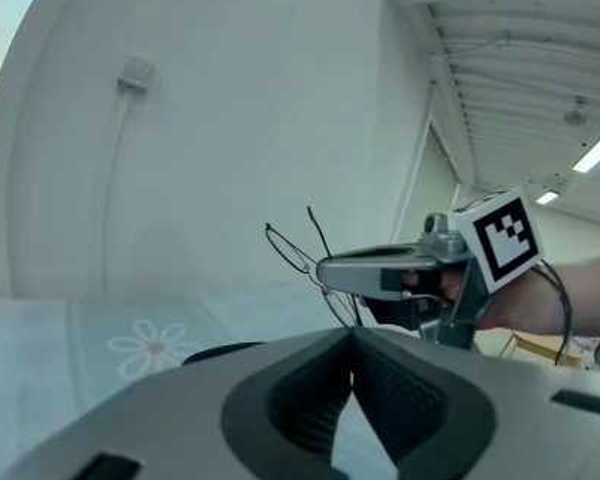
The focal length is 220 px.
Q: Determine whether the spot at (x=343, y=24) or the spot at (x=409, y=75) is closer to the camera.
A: the spot at (x=343, y=24)
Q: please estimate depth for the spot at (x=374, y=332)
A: 101 mm
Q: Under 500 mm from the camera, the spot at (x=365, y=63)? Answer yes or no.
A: no
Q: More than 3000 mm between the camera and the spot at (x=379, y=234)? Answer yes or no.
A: no
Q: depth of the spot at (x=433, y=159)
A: 2211 mm
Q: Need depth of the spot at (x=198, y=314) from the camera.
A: 462 mm
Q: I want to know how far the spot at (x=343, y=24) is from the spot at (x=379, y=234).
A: 1331 mm
